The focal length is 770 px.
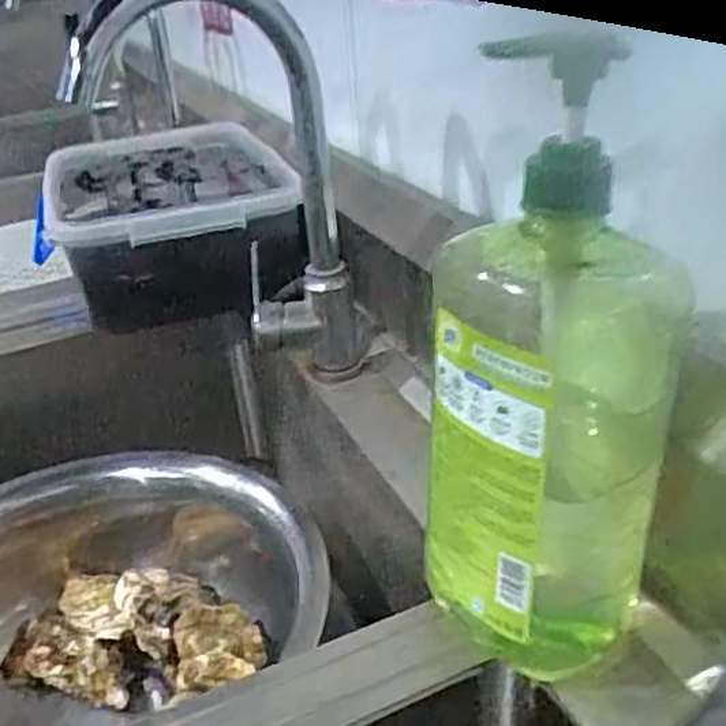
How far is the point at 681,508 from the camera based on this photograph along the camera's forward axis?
1.357 feet

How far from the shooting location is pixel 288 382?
73.9 centimetres

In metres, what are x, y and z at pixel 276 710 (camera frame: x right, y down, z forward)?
(-0.043, 0.173, 0.381)

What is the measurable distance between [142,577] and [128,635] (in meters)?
0.056

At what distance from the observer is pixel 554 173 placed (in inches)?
12.68

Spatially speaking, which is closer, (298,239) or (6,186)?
(298,239)

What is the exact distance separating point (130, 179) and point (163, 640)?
22.51 inches

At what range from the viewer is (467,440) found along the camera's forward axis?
359 millimetres

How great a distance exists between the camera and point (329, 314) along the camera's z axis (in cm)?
64.7

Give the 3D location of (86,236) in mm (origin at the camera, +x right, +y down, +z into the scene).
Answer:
(-258, -118, 717)

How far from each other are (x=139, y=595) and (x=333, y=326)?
0.314m

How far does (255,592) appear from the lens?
0.797 metres

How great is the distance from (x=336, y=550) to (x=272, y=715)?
31.7 centimetres

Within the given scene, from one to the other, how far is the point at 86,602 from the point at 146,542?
146mm

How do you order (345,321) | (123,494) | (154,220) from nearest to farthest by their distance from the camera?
(345,321) < (154,220) < (123,494)

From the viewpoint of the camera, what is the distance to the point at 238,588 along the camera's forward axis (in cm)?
80.3

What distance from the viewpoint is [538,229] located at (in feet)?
1.080

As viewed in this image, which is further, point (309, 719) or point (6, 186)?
point (6, 186)

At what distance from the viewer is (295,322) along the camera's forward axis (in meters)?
0.651

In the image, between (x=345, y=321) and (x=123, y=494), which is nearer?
(x=345, y=321)

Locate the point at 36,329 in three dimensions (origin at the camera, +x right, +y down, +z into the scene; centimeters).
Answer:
(-35.3, -3.6, 82.7)

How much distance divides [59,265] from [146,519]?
432 mm

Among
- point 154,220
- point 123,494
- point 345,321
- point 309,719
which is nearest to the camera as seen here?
point 309,719
